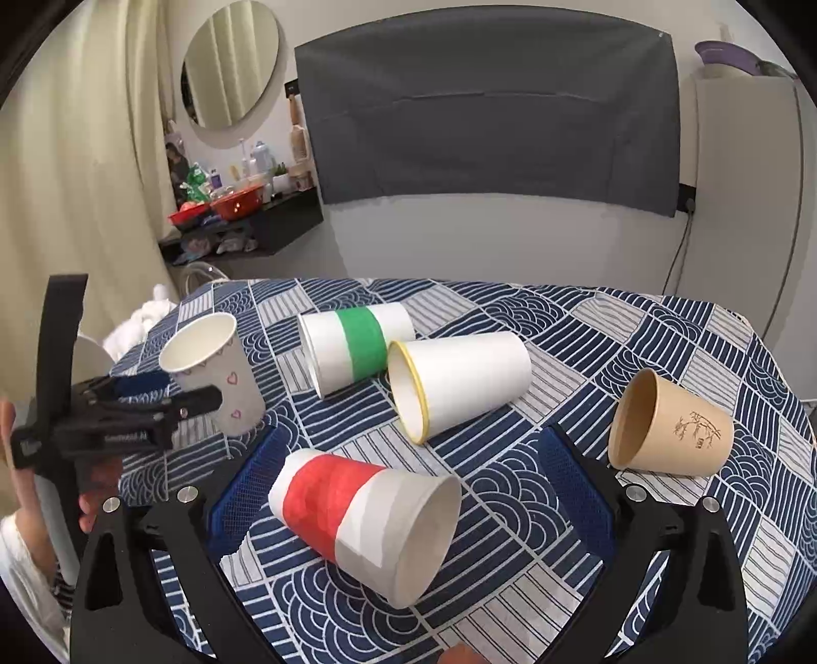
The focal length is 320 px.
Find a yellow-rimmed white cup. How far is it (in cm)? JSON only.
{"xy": [447, 381], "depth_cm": 18.6}
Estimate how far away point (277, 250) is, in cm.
85.7
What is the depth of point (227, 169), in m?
0.952
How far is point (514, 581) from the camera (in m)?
0.130
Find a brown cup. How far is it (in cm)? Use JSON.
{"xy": [665, 429], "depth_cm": 13.0}
